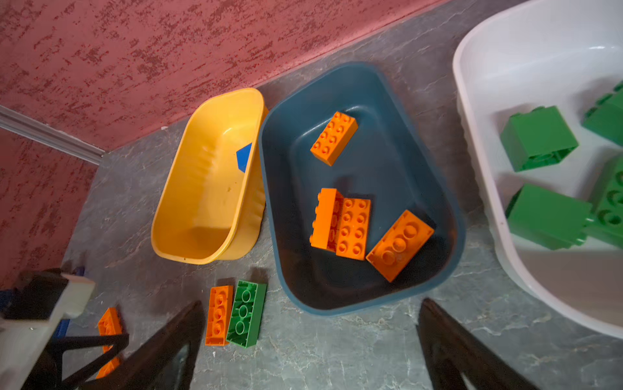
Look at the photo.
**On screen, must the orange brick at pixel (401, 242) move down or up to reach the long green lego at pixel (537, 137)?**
up

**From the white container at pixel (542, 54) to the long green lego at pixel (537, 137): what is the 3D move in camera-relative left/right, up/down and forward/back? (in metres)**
left 0.045, down 0.087, back 0.039

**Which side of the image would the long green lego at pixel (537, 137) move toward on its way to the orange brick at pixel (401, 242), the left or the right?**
left

